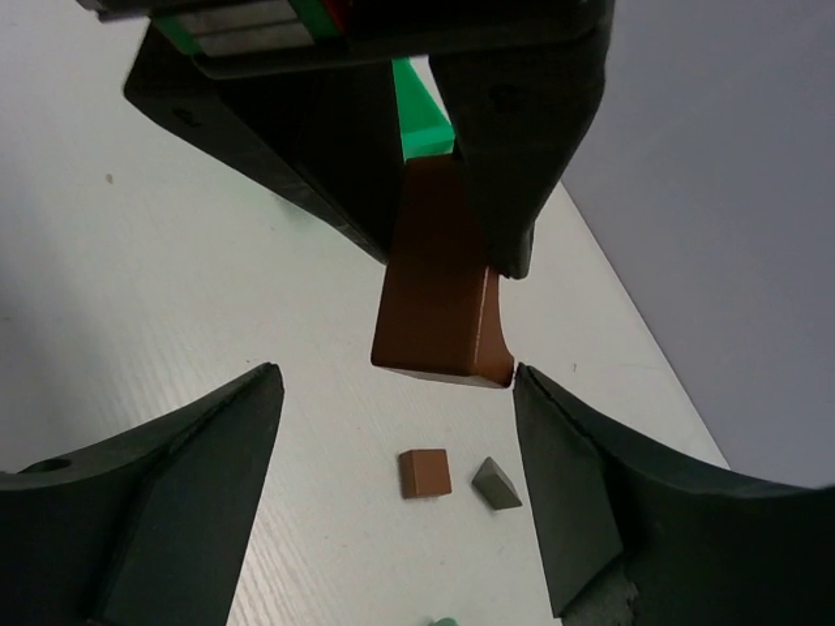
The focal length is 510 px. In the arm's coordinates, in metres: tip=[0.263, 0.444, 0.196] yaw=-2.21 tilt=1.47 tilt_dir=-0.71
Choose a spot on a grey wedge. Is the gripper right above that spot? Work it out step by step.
Grey wedge: at (495, 483)
Spot straight below the gripper: (396, 377)
Error right in the image ≈ 0.177 m
Error up in the image ≈ 0.028 m (measured in the arm's xy plane; from this camera angle, the point appears below the landing spot)
Image right, in the arm's axes = (cos(yaw), sin(yaw)) = (cos(-2.21), sin(-2.21)) = (-0.597, -0.803)
Image up, in the arm's axes = (-sin(yaw), cos(yaw)) = (0.803, -0.597)
Move = error right × image right + error up × image up = 0.177 × (-0.597, -0.803) + 0.028 × (0.803, -0.597) = (-0.083, -0.159) m
Goal = tip + move = (0.263, 0.444) + (-0.083, -0.159) = (0.180, 0.285) m
Length of the move = √((-0.083)² + (-0.159)²) = 0.179 m
Lined up (within 0.02 m)? 0.179 ≥ 0.02, so no
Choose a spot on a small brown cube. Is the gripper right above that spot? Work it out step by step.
Small brown cube: at (423, 472)
Spot straight below the gripper: (396, 377)
Error right in the image ≈ 0.119 m
Error up in the image ≈ 0.027 m (measured in the arm's xy plane; from this camera angle, the point appears below the landing spot)
Image right, in the arm's axes = (cos(yaw), sin(yaw)) = (cos(-2.21), sin(-2.21)) = (-0.597, -0.803)
Image up, in the arm's axes = (-sin(yaw), cos(yaw)) = (0.803, -0.597)
Move = error right × image right + error up × image up = 0.119 × (-0.597, -0.803) + 0.027 × (0.803, -0.597) = (-0.049, -0.112) m
Goal = tip + move = (0.263, 0.444) + (-0.049, -0.112) = (0.214, 0.332) m
Length of the move = √((-0.049)² + (-0.112)²) = 0.122 m
Lined up (within 0.02 m)? 0.122 ≥ 0.02, so no
